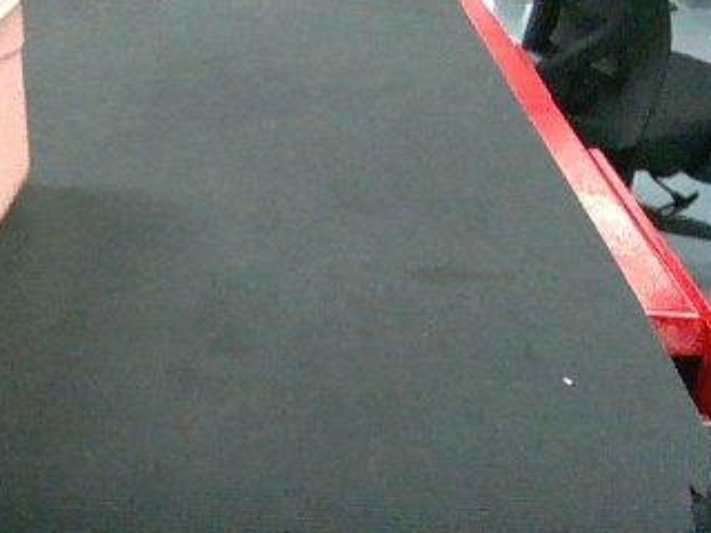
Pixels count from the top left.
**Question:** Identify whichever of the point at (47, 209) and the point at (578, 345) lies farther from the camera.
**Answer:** The point at (47, 209) lies farther out.

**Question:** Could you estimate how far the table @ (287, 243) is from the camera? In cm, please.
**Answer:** The table @ (287, 243) sits about 53.1 cm away.

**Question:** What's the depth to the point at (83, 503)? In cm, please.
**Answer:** 34.6 cm, roughly.

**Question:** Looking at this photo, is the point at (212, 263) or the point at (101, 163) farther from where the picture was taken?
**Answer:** I'd go with the point at (101, 163).

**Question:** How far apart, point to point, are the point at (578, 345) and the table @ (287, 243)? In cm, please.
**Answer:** Straight line: 17.7 cm.

